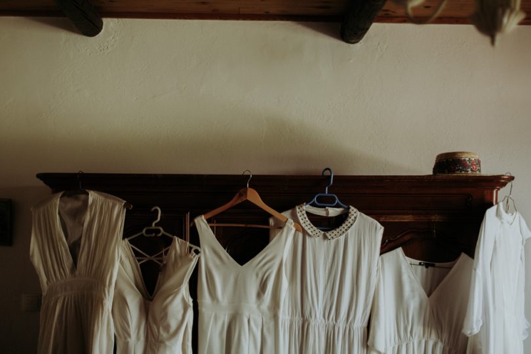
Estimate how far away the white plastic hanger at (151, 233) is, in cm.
175.3
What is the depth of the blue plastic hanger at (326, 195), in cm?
177.3
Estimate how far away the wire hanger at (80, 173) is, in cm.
171.3
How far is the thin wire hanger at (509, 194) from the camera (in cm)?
221.3
